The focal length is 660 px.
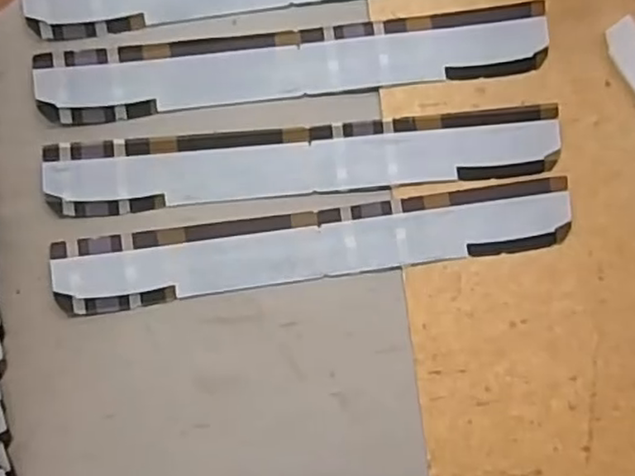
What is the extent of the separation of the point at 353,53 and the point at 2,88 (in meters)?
0.176

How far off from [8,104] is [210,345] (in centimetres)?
15.4

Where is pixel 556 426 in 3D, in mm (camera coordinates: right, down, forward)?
(124, 98, 344)

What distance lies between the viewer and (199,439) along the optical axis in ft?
1.074

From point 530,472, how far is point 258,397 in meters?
0.145

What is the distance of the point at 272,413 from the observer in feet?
1.089

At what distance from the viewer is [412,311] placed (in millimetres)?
340

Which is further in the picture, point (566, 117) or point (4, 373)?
point (566, 117)

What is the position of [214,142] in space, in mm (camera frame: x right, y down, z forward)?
(-52, -49, 338)

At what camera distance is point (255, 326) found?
333mm

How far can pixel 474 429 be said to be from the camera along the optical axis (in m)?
0.340

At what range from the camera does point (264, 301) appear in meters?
0.334

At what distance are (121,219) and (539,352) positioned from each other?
0.224 metres

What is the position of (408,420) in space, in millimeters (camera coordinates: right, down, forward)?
(46, 93, 337)

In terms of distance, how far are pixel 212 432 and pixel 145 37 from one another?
20.2 cm

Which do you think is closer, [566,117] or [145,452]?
[145,452]

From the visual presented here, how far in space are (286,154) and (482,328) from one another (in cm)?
13.6

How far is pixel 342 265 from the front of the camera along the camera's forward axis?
0.338m

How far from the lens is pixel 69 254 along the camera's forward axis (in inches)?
12.79

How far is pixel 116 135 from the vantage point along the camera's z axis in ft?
1.091
